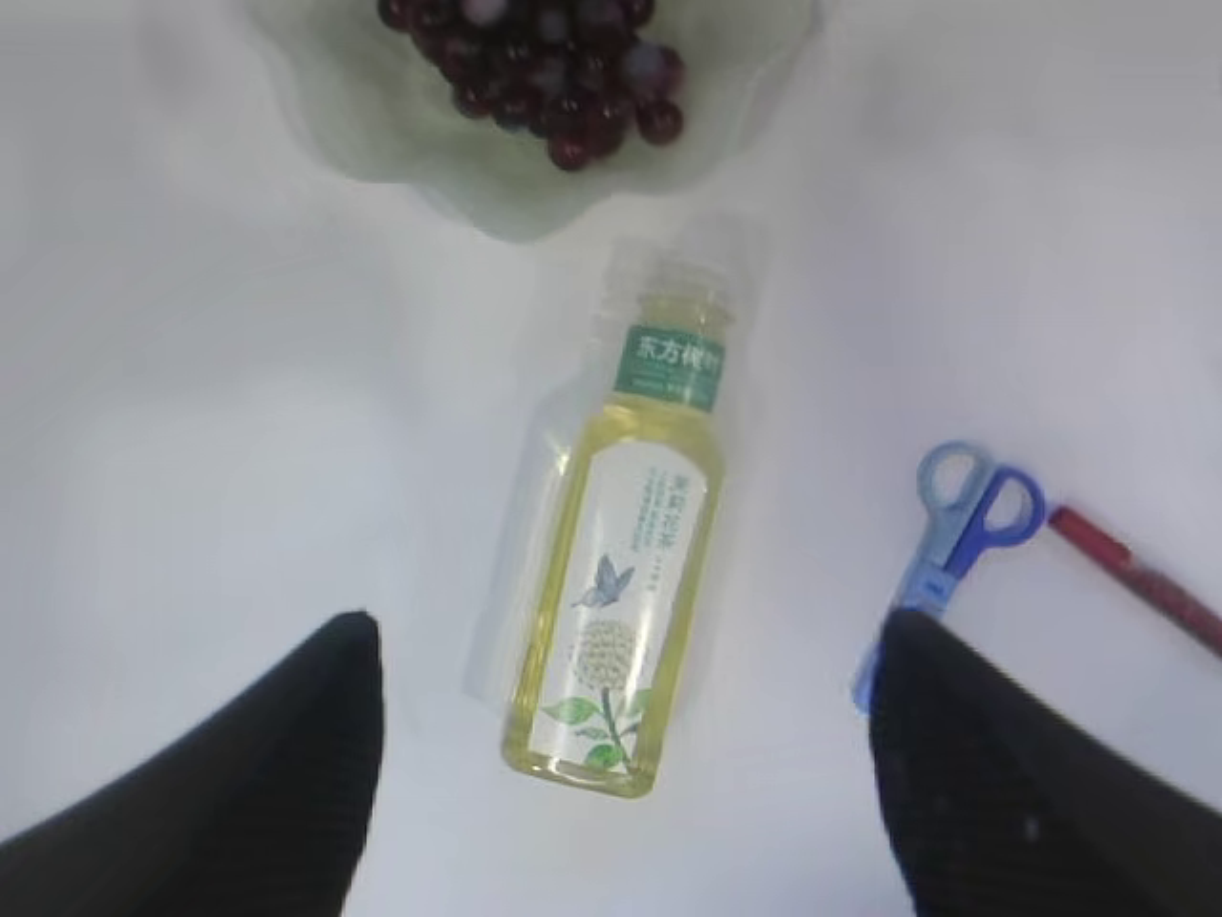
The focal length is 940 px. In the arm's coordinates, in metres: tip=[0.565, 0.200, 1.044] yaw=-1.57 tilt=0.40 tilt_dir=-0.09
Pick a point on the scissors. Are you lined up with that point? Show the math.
Scissors: at (961, 533)
Spot straight below the gripper: (597, 536)
Offset right in the image ≈ 0.155 m
Offset up in the image ≈ -0.003 m
Image right, in the arm's axes = (cos(yaw), sin(yaw)) = (cos(-1.57), sin(-1.57)) = (0.001, -1.000)
Image up, in the arm's axes = (-sin(yaw), cos(yaw)) = (1.000, 0.001)
Move = offset right × image right + offset up × image up = 0.155 × (0.001, -1.000) + (-0.003) × (1.000, 0.001) = (-0.003, -0.155) m
Goal = tip + move = (0.565, 0.200) + (-0.003, -0.155) = (0.562, 0.045) m
Distance to move = √((-0.003)² + (-0.155)²) = 0.155 m
Lined up (within 0.02 m)? 0.155 ≥ 0.02, so no
